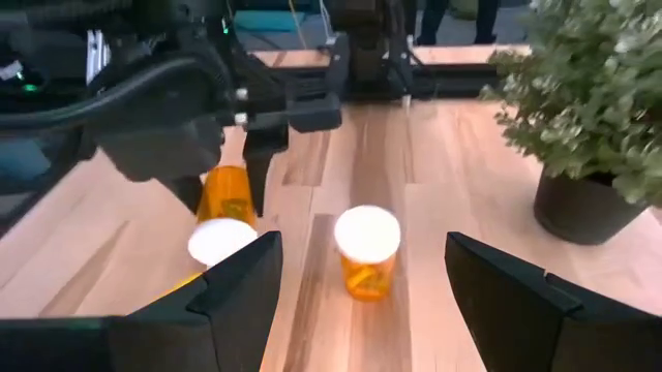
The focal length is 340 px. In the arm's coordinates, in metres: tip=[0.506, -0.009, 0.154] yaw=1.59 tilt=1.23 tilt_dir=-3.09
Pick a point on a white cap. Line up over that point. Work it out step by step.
White cap: pixel (366, 231)
Spot straight below the gripper: below the image
Error right in the image: about 0.001 m
Error up in the image: about 0.084 m
Image right, in the arm's axes = (cos(yaw), sin(yaw)) = (cos(1.59), sin(1.59)) = (-0.019, 1.000)
Image up, in the arm's axes = (-sin(yaw), cos(yaw)) = (-1.000, -0.019)
Move = error right * image right + error up * image up = 0.001 * (-0.019, 1.000) + 0.084 * (-1.000, -0.019) = (-0.084, -0.001) m
Goal = tip + move = (0.506, -0.009) + (-0.084, -0.001) = (0.422, -0.010) m
Length of the move = sqrt((-0.084)^2 + (-0.001)^2) = 0.084 m
Lined up before moving (within 0.02 m)? 0.084 >= 0.02, so no
